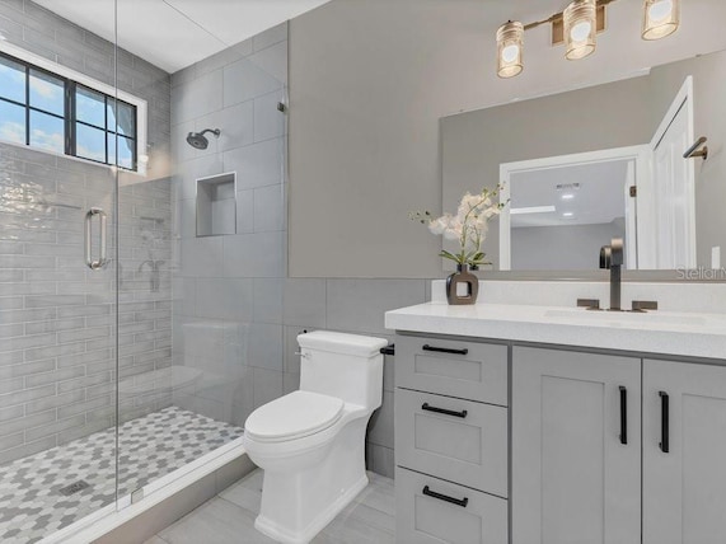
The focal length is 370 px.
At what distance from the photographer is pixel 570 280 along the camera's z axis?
158cm

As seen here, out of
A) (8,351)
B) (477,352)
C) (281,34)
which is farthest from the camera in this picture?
(281,34)

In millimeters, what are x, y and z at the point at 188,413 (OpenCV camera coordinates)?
(-1035, 839, 2166)

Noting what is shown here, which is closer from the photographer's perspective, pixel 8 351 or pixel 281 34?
pixel 8 351

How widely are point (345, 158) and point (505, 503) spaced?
175 cm

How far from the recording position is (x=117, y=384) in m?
2.04

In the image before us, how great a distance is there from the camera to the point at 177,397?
217cm

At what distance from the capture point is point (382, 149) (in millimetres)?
2003

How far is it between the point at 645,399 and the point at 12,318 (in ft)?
9.03

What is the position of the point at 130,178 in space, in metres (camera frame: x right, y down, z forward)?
(-1.33, -0.53, 2.07)

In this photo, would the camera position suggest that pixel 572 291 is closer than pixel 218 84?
Yes

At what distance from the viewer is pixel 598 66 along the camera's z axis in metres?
1.55

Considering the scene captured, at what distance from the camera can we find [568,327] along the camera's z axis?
1.05 metres

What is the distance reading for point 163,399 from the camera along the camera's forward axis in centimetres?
213

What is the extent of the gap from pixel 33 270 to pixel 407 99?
7.25 ft

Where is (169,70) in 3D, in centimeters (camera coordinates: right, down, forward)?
(-127, -132, 238)

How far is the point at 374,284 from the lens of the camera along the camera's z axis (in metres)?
1.99

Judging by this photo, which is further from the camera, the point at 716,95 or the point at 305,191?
the point at 305,191

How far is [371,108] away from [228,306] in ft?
4.81

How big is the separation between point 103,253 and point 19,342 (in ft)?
2.03

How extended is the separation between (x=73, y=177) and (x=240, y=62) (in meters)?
1.25

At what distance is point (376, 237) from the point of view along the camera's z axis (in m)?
2.02

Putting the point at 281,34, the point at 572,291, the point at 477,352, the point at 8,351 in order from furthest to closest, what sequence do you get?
the point at 281,34, the point at 8,351, the point at 572,291, the point at 477,352
